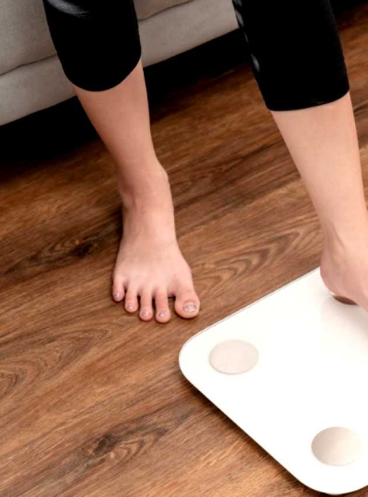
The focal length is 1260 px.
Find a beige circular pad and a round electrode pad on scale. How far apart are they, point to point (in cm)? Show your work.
Beige circular pad: pixel (233, 356), depth ~ 135.5 cm
Round electrode pad on scale: pixel (336, 446), depth ~ 124.3 cm
Difference in the image plane ~ 12.5 cm
Depth difference = 135.5 - 124.3 = 11.2 cm
Total distance = sqrt(difference in the image plane**2 + depth difference**2) = sqrt(12.5**2 + 11.2**2) = 16.8 cm
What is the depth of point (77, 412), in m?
1.35
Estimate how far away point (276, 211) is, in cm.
158.8
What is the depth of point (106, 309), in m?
1.48
